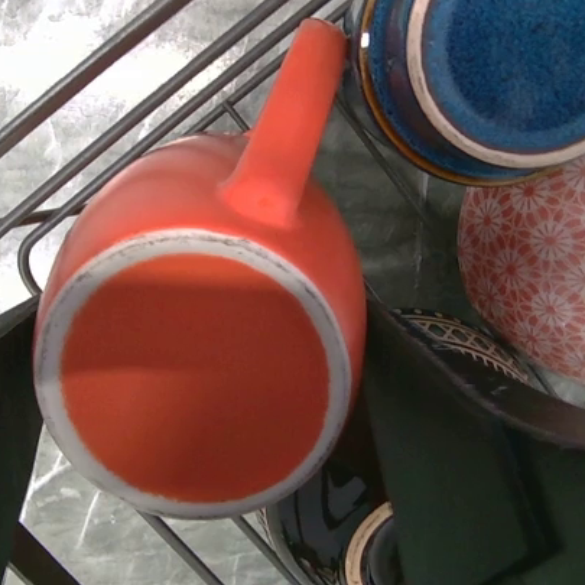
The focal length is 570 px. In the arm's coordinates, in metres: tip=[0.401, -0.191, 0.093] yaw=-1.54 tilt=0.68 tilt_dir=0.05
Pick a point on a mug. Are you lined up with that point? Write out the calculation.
Mug: at (198, 347)
Spot straight below the gripper: (210, 310)
Offset right in the image ≈ 0.001 m
Offset up in the image ≈ 0.009 m, after correcting for the viewing angle (in raw pixels, the point is below the landing spot)
Image right, in the arm's axes = (cos(yaw), sin(yaw)) = (cos(-1.54), sin(-1.54)) = (0.031, -1.000)
Image up, in the arm's axes = (-sin(yaw), cos(yaw)) = (1.000, 0.031)
Move = offset right * image right + offset up * image up = 0.001 * (0.031, -1.000) + 0.009 * (1.000, 0.031) = (0.009, -0.001) m
Goal = tip + move = (0.401, -0.191) + (0.009, -0.001) = (0.410, -0.192) m
Length of the move = sqrt(0.009^2 + (-0.001)^2) = 0.009 m
Lined up (within 0.02 m)? 0.009 < 0.02, so yes
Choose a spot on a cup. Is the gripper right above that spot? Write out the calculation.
Cup: at (579, 254)
Spot straight below the gripper: (210, 310)
Offset right in the image ≈ 0.101 m
Offset up in the image ≈ 0.015 m
Image right, in the arm's axes = (cos(yaw), sin(yaw)) = (cos(-1.54), sin(-1.54)) = (0.031, -1.000)
Image up, in the arm's axes = (-sin(yaw), cos(yaw)) = (1.000, 0.031)
Move = offset right * image right + offset up * image up = 0.101 * (0.031, -1.000) + 0.015 * (1.000, 0.031) = (0.018, -0.101) m
Goal = tip + move = (0.401, -0.191) + (0.018, -0.101) = (0.419, -0.292) m
Length of the move = sqrt(0.018^2 + (-0.101)^2) = 0.103 m
Lined up (within 0.02 m)? 0.103 >= 0.02, so no
